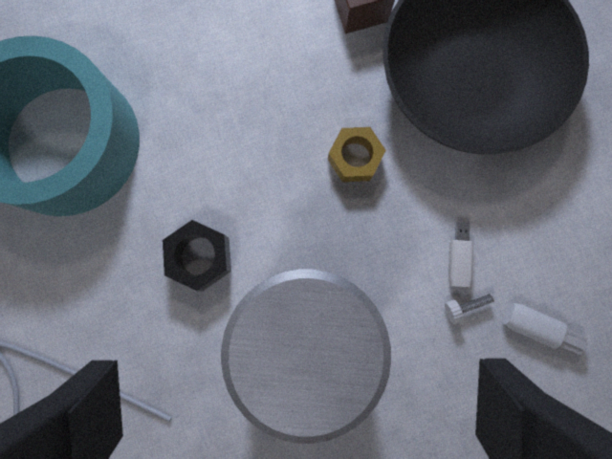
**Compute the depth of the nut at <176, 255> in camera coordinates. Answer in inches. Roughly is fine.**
12 inches

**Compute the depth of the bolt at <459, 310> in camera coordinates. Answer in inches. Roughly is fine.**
12 inches

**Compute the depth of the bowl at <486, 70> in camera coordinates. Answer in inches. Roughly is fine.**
13 inches

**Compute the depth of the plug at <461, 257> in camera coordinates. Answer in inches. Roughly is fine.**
12 inches

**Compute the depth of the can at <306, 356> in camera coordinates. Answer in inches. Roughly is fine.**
8 inches

